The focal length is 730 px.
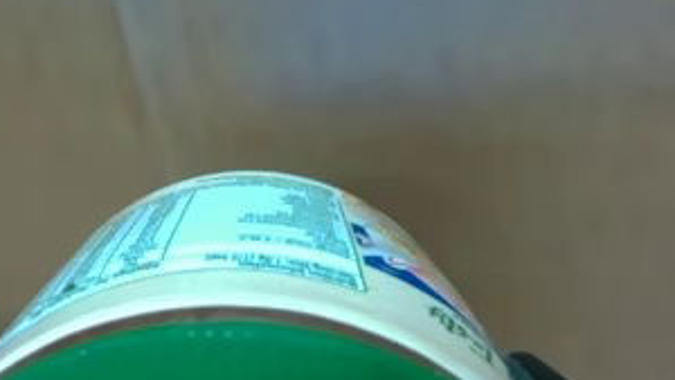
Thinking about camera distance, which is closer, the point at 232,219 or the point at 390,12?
the point at 232,219

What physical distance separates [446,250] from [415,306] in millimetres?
118

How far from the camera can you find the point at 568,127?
0.168 meters

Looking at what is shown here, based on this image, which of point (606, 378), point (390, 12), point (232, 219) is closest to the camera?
point (232, 219)

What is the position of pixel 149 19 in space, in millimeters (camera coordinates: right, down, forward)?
(-43, -39, 161)

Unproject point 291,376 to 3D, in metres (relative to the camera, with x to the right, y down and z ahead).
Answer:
(-0.004, 0.016, 0.066)

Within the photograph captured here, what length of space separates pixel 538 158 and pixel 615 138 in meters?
0.017

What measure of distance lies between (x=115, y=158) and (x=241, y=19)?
0.061m

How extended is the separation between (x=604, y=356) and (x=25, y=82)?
17.8 centimetres

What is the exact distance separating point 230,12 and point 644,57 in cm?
8.6

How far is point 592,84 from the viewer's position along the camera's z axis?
16.0 centimetres

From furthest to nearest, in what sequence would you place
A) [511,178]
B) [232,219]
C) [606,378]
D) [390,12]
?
1. [606,378]
2. [511,178]
3. [390,12]
4. [232,219]

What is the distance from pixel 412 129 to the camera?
174 millimetres

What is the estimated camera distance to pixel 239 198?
102 millimetres

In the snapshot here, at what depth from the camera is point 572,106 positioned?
16.4 cm

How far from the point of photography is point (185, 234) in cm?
8.9

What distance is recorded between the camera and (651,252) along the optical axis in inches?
7.57

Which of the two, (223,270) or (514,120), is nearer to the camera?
(223,270)

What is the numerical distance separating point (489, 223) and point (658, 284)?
46mm

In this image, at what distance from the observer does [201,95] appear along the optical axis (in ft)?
0.573

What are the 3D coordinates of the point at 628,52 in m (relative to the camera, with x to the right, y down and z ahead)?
(0.058, -0.028, 0.153)

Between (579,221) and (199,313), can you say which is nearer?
(199,313)

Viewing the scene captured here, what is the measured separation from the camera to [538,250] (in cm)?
19.7
